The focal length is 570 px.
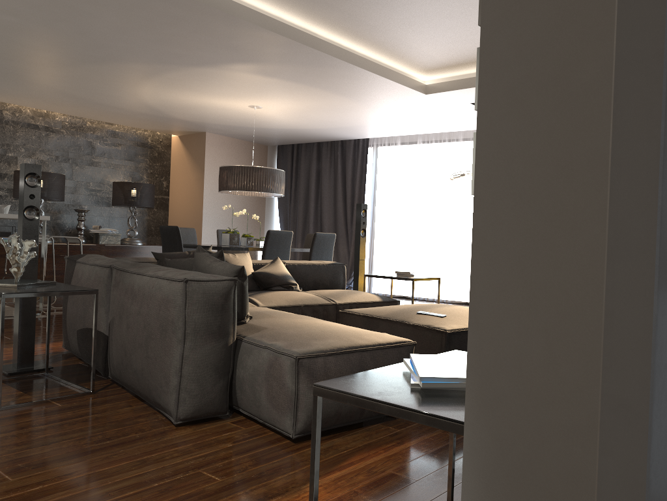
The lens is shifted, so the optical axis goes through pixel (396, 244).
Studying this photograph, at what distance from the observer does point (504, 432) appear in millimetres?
736

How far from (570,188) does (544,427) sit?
0.94 ft

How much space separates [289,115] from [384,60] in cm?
227

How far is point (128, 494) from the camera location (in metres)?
1.92

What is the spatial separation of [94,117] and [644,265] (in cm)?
931

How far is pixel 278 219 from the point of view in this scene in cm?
1043

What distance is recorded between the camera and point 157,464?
2.18 m

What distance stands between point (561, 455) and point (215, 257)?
293cm

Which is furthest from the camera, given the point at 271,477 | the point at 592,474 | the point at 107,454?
the point at 107,454

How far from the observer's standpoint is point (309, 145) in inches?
393

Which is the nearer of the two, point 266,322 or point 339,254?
point 266,322

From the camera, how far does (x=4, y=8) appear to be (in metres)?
4.26

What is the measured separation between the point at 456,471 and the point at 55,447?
1.61 meters

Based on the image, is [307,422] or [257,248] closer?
[307,422]

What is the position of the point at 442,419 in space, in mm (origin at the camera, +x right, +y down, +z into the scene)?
(84, 321, 1055)

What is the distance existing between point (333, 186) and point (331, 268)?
14.7ft

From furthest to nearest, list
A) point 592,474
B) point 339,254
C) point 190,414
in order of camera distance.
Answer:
point 339,254 > point 190,414 > point 592,474

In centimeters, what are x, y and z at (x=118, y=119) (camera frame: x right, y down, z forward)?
(-401, -182, 829)

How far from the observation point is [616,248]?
0.34m

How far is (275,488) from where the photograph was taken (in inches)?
79.3

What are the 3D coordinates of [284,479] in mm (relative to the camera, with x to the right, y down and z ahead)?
(-411, 855, 2094)

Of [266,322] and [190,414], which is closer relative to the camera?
[190,414]

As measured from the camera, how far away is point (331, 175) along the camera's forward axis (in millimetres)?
9744
